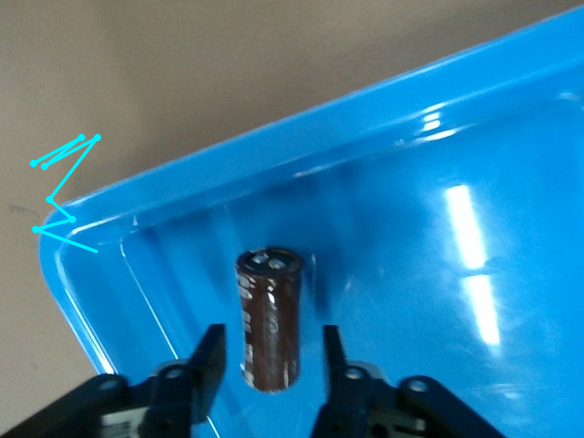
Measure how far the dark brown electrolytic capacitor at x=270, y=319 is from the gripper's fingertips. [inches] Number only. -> 1.0
